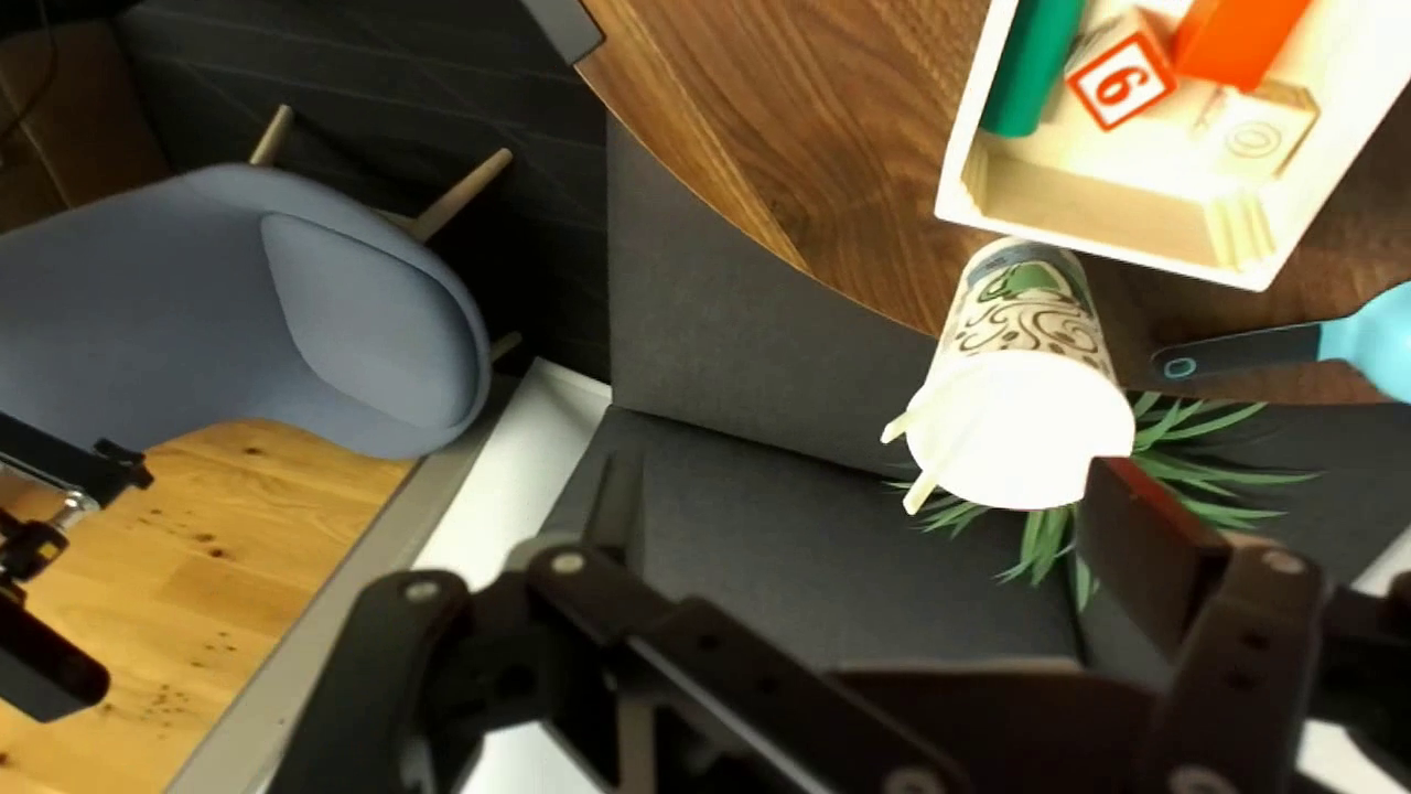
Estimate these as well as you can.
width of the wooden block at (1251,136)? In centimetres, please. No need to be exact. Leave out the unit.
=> 4
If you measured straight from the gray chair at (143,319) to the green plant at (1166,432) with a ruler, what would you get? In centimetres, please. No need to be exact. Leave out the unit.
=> 171
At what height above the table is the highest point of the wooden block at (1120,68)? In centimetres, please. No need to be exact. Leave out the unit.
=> 3
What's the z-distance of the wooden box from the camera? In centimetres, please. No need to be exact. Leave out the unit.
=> 35
